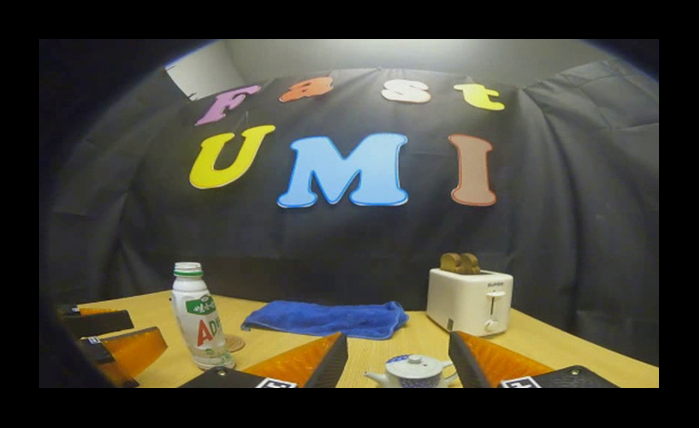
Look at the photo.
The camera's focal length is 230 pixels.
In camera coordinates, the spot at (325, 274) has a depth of 580 millimeters.
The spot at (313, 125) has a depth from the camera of 674 millimeters.
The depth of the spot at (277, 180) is 641 millimeters.
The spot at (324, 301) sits 571 millimeters from the camera.
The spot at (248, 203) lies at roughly 645 millimeters from the camera.
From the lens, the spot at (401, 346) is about 322 millimeters away.
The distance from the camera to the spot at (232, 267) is 625 millimeters.
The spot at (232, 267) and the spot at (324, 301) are 328 millimeters apart.
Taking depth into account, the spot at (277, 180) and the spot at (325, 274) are 342 millimeters apart.
